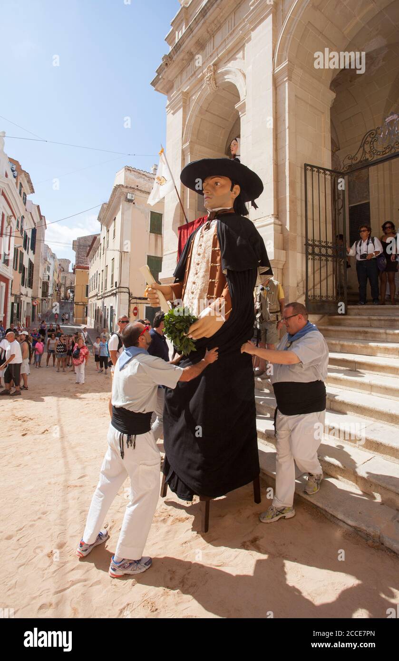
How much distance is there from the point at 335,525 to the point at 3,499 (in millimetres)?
3267

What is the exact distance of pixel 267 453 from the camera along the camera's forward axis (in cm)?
369

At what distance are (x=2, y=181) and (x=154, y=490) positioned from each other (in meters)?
20.3

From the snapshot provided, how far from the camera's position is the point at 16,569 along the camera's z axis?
233 cm

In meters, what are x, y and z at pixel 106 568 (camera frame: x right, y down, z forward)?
(-0.68, 1.75, 2.31)

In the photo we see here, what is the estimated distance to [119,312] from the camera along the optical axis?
21828mm

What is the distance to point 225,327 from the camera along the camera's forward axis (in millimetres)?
2641

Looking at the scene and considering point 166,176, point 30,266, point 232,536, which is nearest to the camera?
point 232,536

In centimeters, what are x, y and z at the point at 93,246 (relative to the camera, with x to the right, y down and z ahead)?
(-1226, -971, 3625)

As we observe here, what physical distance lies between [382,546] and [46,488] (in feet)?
10.8

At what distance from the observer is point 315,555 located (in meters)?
2.30

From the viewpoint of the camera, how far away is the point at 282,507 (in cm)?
270

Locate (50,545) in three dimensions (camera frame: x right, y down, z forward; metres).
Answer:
(-1.23, 1.78, 2.60)

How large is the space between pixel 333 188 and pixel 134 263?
55.4 feet

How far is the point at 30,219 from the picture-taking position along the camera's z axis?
28.0 meters

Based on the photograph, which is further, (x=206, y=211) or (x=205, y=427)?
(x=206, y=211)

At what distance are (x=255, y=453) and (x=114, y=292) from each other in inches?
852

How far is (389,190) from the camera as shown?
329 inches

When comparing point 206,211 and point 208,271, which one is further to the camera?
point 206,211

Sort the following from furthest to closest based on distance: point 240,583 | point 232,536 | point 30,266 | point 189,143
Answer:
point 30,266 → point 189,143 → point 232,536 → point 240,583

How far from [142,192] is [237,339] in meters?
22.4

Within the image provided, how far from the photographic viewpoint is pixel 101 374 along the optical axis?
1321cm
